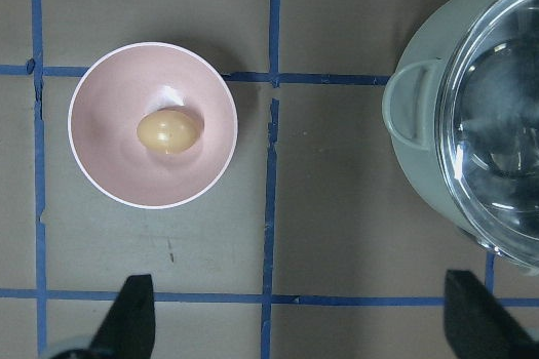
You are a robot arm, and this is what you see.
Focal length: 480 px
Q1. If the gripper visits the egg seen at (167,130) and then comes home, is the outward part of the trip rightward as seen from the wrist camera?
A1. No

Q2. From the viewpoint of someone looking out from the camera, is the pot seen at (485,92) on their right or left?
A2. Right

